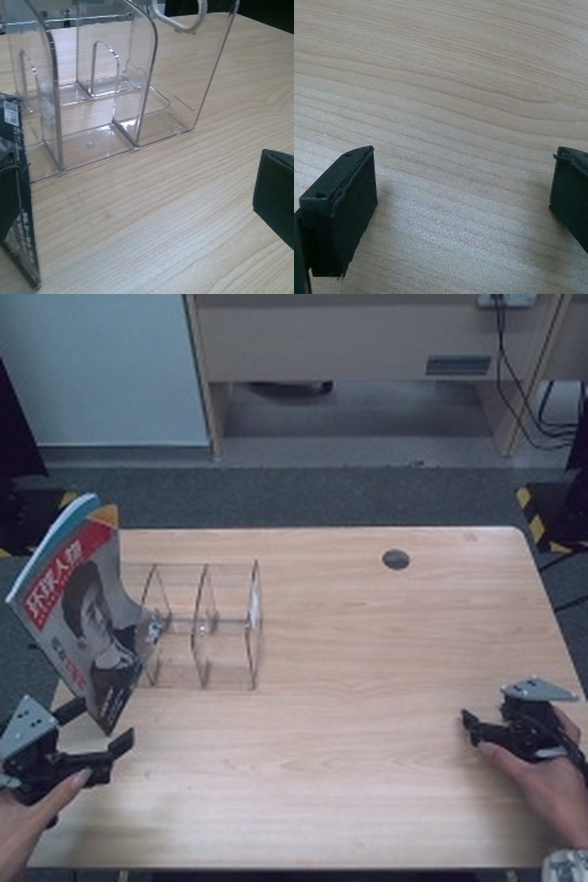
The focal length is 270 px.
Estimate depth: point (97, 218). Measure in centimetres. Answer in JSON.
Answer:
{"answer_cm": 20.5}
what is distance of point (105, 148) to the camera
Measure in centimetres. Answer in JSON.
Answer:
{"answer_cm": 26.5}
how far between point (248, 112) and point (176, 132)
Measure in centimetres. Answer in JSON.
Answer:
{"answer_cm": 11.9}
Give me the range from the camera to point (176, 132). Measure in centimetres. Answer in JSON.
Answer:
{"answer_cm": 30.6}
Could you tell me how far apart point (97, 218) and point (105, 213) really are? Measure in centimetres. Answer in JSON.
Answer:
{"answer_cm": 0.7}
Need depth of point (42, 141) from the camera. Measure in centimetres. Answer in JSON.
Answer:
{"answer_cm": 25.1}
